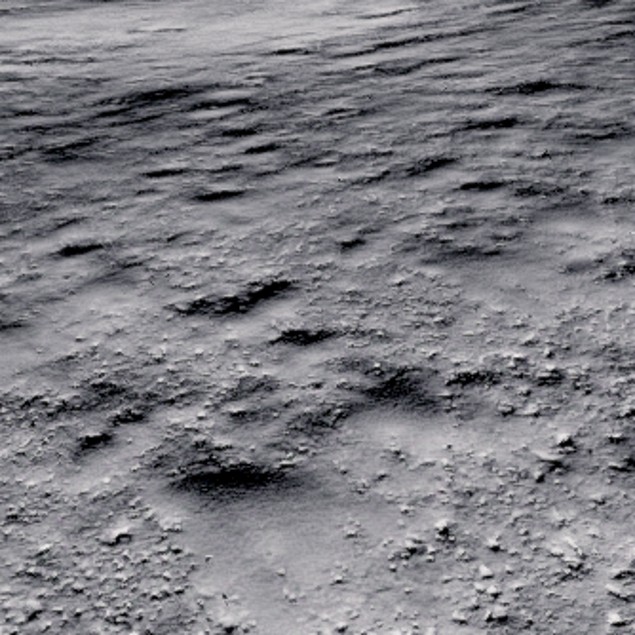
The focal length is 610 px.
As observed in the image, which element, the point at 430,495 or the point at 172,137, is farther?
the point at 172,137

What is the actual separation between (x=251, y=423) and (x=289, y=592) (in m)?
1.66

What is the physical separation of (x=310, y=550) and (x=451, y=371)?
2.26 metres

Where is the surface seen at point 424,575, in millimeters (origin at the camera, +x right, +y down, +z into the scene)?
(691, 1707, 4051)

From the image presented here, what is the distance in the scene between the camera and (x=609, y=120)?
419 inches

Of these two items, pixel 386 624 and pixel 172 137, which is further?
pixel 172 137

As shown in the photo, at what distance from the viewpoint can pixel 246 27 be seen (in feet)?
69.7

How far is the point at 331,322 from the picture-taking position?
21.3ft

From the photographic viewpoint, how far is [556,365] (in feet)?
18.7

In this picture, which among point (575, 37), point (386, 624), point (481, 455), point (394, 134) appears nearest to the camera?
point (386, 624)

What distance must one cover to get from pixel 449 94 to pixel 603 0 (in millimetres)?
9111

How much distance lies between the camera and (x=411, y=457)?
16.1 ft

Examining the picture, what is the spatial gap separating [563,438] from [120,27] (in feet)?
79.3

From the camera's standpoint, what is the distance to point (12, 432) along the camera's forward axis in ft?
17.8

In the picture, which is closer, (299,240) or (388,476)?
(388,476)

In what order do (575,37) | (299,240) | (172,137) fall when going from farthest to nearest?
(575,37)
(172,137)
(299,240)

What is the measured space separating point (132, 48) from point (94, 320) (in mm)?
16231

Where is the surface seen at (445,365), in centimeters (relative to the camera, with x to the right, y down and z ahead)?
(117, 46, 581)

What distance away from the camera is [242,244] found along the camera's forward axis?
813 cm

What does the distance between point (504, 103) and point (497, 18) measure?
25.6 ft

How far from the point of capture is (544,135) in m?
10.3

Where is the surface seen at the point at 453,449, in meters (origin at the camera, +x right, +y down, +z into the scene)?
(1.06, 1.06, 4.95)

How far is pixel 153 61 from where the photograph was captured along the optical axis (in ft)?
59.0
